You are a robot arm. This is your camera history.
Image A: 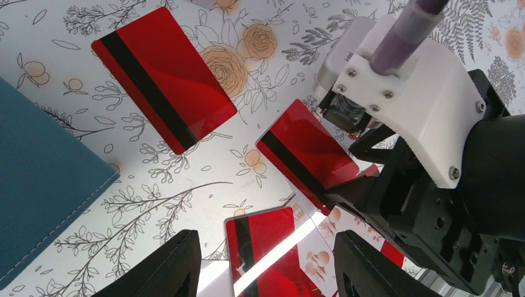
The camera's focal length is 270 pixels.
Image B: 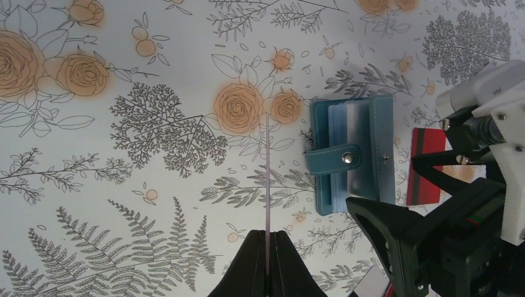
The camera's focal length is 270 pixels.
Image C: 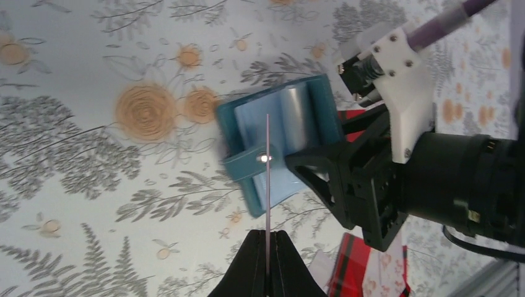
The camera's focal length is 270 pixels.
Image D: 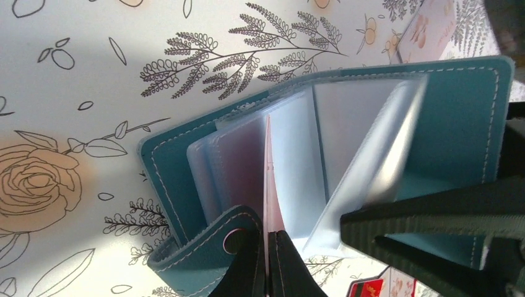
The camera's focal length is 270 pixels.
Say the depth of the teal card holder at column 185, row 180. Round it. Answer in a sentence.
From the lens, the teal card holder at column 185, row 180 is about 10 cm away.
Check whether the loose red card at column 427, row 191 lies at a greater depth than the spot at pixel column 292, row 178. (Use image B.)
Yes
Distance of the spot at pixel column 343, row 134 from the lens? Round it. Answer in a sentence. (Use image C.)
The spot at pixel column 343, row 134 appears at a camera distance of 23 cm.
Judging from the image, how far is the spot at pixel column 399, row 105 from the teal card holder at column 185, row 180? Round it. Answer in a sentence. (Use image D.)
The segment joining the spot at pixel column 399, row 105 and the teal card holder at column 185, row 180 has a length of 9 cm.
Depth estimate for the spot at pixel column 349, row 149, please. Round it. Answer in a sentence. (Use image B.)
In camera coordinates, the spot at pixel column 349, row 149 has a depth of 21 cm.
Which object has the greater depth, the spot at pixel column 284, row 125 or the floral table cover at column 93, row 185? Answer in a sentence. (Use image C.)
Between the spot at pixel column 284, row 125 and the floral table cover at column 93, row 185, the object deeper in the scene is the spot at pixel column 284, row 125.
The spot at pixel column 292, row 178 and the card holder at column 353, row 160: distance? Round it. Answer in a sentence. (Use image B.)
Measured in 3D, the distance from the spot at pixel column 292, row 178 to the card holder at column 353, row 160 is 5 cm.
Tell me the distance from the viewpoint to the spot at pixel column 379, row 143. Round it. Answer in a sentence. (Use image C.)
From the look of it, the spot at pixel column 379, row 143 is 17 cm from the camera.
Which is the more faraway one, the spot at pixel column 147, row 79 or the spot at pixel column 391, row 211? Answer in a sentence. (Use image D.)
When the spot at pixel column 147, row 79 and the spot at pixel column 391, row 211 are compared by camera distance, the farther is the spot at pixel column 391, row 211.
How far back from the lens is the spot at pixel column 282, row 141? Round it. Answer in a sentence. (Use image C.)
From where the picture was taken, the spot at pixel column 282, row 141 is about 24 cm away.
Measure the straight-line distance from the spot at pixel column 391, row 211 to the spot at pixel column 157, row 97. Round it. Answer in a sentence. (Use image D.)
The spot at pixel column 391, row 211 and the spot at pixel column 157, row 97 are 10 cm apart.
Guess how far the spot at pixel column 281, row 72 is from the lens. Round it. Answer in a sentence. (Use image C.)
Looking through the camera, the spot at pixel column 281, row 72 is about 25 cm away.
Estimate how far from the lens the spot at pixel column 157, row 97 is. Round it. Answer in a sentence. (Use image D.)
The camera sees the spot at pixel column 157, row 97 at a depth of 9 cm.
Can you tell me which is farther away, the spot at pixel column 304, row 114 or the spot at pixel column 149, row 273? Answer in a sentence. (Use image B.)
Of the spot at pixel column 304, row 114 and the spot at pixel column 149, row 273, the camera is farther from the spot at pixel column 304, row 114.
